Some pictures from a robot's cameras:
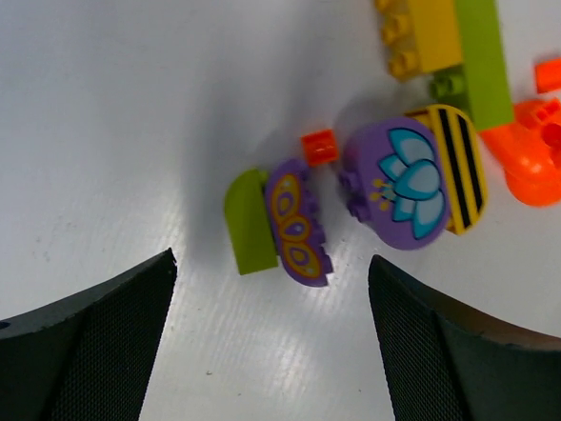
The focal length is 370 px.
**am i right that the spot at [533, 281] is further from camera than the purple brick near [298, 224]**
Yep.

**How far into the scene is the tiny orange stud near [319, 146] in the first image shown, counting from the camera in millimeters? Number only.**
191

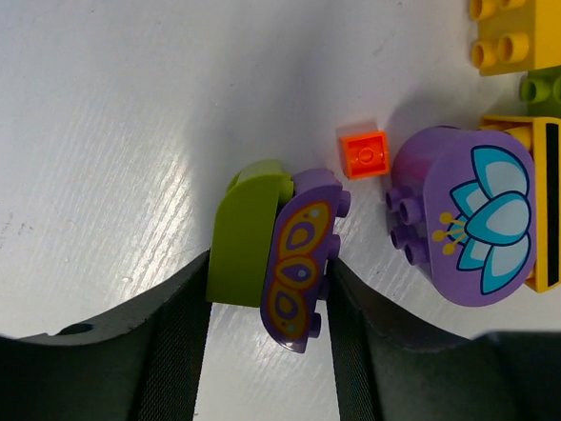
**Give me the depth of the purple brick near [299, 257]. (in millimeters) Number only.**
123

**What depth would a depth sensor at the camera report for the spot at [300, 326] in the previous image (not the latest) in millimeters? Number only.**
216

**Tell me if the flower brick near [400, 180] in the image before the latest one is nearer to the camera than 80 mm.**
Nope.

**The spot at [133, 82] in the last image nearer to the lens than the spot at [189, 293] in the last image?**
Nope.

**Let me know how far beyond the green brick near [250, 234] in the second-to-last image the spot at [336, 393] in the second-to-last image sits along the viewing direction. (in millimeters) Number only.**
52

